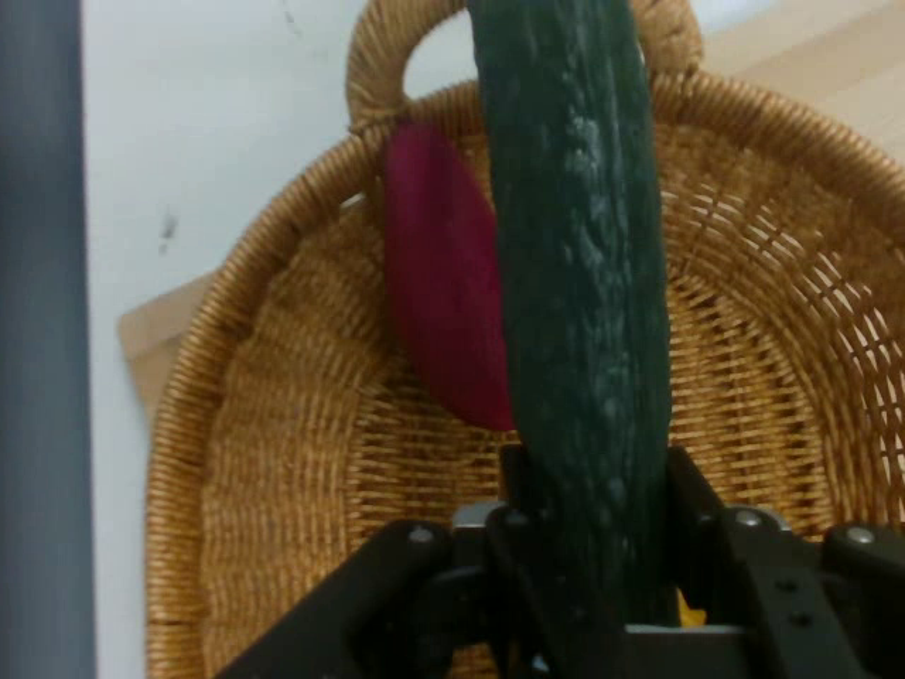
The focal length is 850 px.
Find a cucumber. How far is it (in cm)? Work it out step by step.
Position in the image: (580, 283)
Endpoints: (504, 311), (664, 293)
Size in the image = √((664 - 504)² + (311 - 293)²) = 161 px
Real size ≈ 2.9 cm
Depth = focal length × real size / size in the image = 850 × 2.9 / 161 = 15.3 cm
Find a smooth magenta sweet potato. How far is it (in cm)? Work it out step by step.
Position in the image: (441, 276)
Endpoints: (429, 124), (455, 413)
Size in the image = √((455 - 429)² + (413 - 124)²) = 290 px
Real size ≈ 9.2 cm
Depth = focal length × real size / size in the image = 850 × 9.2 / 290 = 27.0 cm
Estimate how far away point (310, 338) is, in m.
0.297
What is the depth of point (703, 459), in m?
0.308
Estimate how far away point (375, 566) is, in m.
0.123
